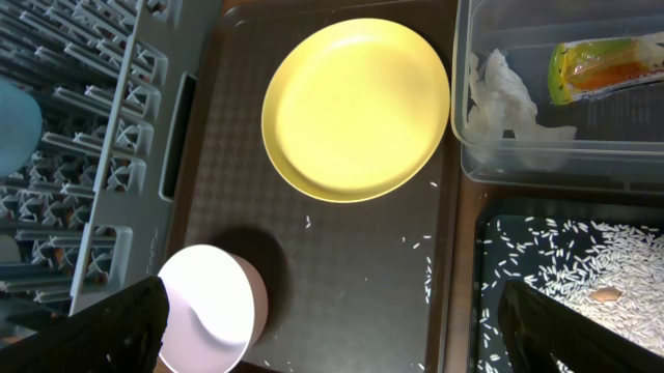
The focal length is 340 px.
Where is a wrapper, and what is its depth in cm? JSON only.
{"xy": [603, 64], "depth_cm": 25.3}
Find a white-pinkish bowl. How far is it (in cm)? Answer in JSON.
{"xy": [206, 312], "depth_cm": 35.2}
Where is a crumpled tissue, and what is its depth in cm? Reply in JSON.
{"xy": [498, 104], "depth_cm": 27.4}
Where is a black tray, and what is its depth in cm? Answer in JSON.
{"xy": [582, 259], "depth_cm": 25.3}
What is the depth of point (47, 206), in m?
0.447
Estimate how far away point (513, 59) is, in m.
0.295
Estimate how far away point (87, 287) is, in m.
0.303
